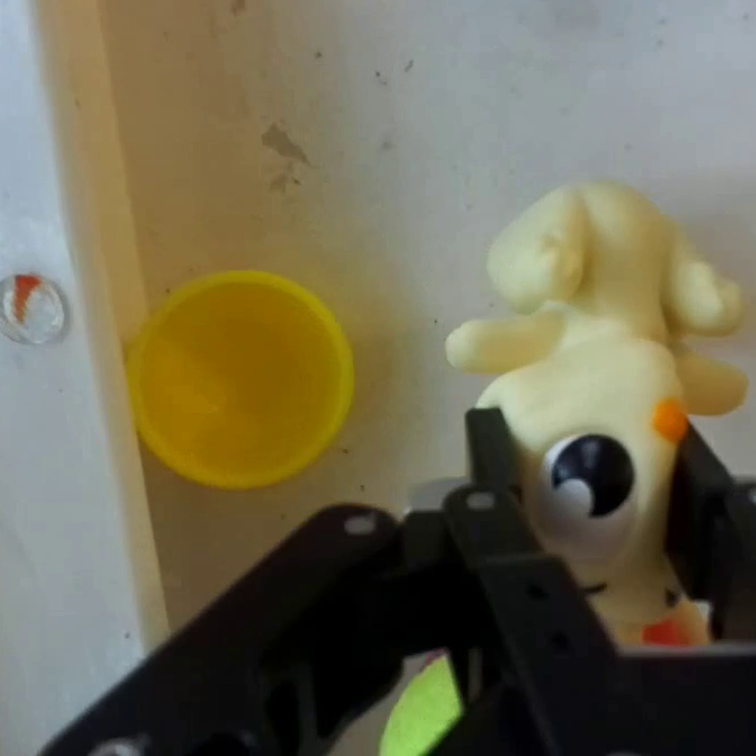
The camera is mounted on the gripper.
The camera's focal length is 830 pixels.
To bring the fuzzy yellow-green tennis ball at (x=428, y=706) to the black-and-white eye at (x=583, y=500), should the robot move it toward the left or the right side of the image?
1. right
2. left
=> 1
From the camera's view, to reach the toy at (x=608, y=286), which way must the fuzzy yellow-green tennis ball at (x=428, y=706) travel horizontally?
1. left
2. right
=> 2
At a 4.2 cm opening, is the black-and-white eye at (x=583, y=500) too wide for the gripper fingers?
1. No
2. Yes
=> 1
Image question: is the black-and-white eye at (x=583, y=500) up or down from the toy at (x=608, y=286)?
1. down
2. up
=> 1
The fuzzy yellow-green tennis ball at (x=428, y=706) stays where it is. Does the toy at (x=608, y=286) need to move up or down in the image to get there?
1. down
2. up
=> 1
